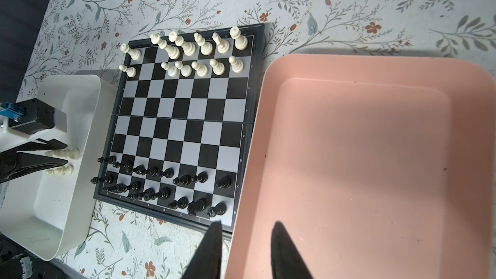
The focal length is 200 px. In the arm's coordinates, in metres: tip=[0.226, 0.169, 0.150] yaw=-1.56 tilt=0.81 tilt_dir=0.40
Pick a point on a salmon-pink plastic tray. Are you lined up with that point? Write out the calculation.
Salmon-pink plastic tray: pixel (370, 169)
Going straight down, the gripper lands at: (289, 201)
Error right in the picture ≈ 0.082 m
Error up in the picture ≈ 0.031 m
Picture right, in the arm's axes = (cos(yaw), sin(yaw)) = (cos(-1.56), sin(-1.56)) = (0.011, -1.000)
Picture up, in the arm's axes = (-sin(yaw), cos(yaw)) = (1.000, 0.011)
Move = error right × picture right + error up × picture up = 0.082 × (0.011, -1.000) + 0.031 × (1.000, 0.011) = (0.032, -0.082) m
Target = tip + move = (0.226, 0.169) + (0.032, -0.082) = (0.258, 0.087) m
Distance to move = √(0.032² + (-0.082)²) = 0.088 m
Lined up (within 0.02 m)? 0.088 ≥ 0.02, so no
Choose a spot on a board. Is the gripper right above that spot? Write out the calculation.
Board: pixel (182, 122)
Going straight down, the gripper lands at: (289, 201)
Error right in the picture ≈ -0.138 m
Error up in the picture ≈ 0.092 m
Picture right, in the arm's axes = (cos(yaw), sin(yaw)) = (cos(-1.56), sin(-1.56)) = (0.011, -1.000)
Picture up, in the arm's axes = (-sin(yaw), cos(yaw)) = (1.000, 0.011)
Move = error right × picture right + error up × picture up = -0.138 × (0.011, -1.000) + 0.092 × (1.000, 0.011) = (0.090, 0.139) m
Target = tip + move = (0.226, 0.169) + (0.090, 0.139) = (0.316, 0.308) m
Distance to move = √(0.090² + 0.139²) = 0.166 m
Lined up (within 0.02 m)? 0.166 ≥ 0.02, so no
